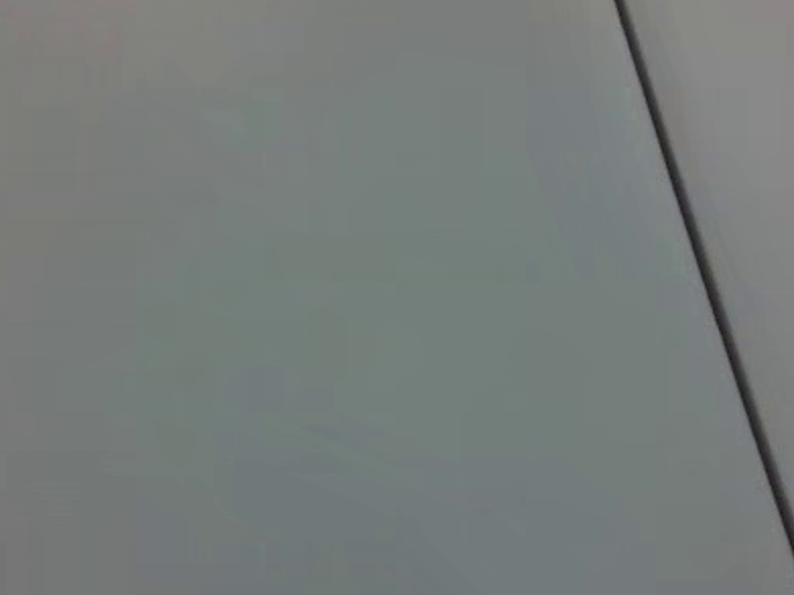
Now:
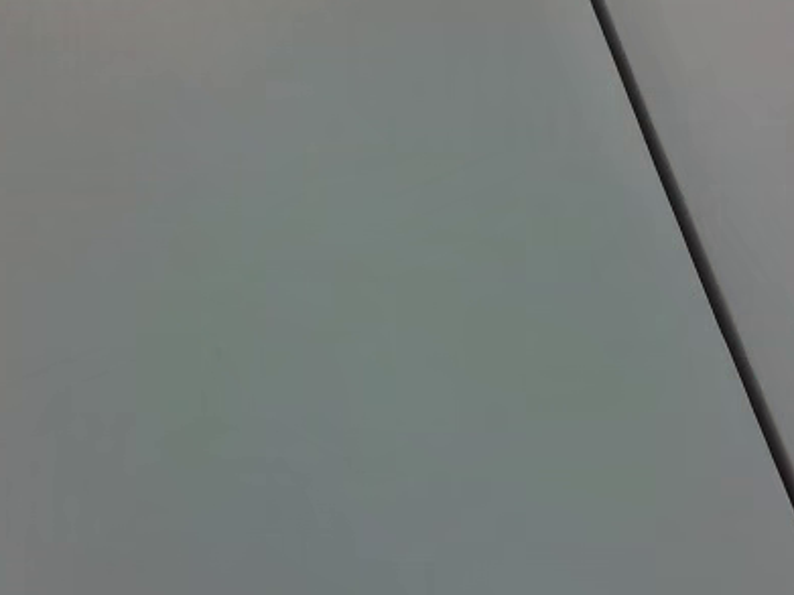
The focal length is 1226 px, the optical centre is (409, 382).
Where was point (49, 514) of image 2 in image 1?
[136, 437]
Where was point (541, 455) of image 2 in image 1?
[560, 423]
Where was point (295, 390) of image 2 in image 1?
[354, 352]
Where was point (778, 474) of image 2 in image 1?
[757, 454]
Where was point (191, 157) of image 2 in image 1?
[275, 148]
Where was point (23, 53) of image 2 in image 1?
[133, 46]
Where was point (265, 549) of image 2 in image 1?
[320, 481]
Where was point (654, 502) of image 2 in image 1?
[653, 469]
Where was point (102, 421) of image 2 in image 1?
[186, 363]
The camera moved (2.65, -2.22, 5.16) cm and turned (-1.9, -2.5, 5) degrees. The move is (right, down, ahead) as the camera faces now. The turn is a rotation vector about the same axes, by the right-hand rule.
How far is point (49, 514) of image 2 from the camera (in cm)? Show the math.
In image 1: (136, 437)
Lens distortion: small
Without the rotation = (136, 437) rotated by (1.9, 2.5, -5) degrees = (196, 417)
Shift in x = 196 - 49 = 147 px
Pixels from centre = 196 - 409 = -213 px
Depth = (focal length · move right - pixels from centre · move ahead) / shift = (1226 · 2.65 - (-213) · 5.16) / 147 = (3248.9 - (-1099.08)) / 147 = 4347.98 / 147 = 29.6 cm
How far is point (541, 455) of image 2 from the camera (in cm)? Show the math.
In image 1: (560, 423)
Lens distortion: small
Without the rotation = (560, 423) rotated by (1.9, 2.5, -5) degrees = (616, 367)
Shift in y = 367 - 455 = -88 px
Pixels from centre = 367 - 382 = -15 px
Depth = (focal length · move down - pixels from centre · move ahead) / shift = (1226 · (-2.22) - (-15) · 5.16) / (-88) = (-2721.72 - (-77.4)) / (-88) = -2644.32 / (-88) = 30.0 cm
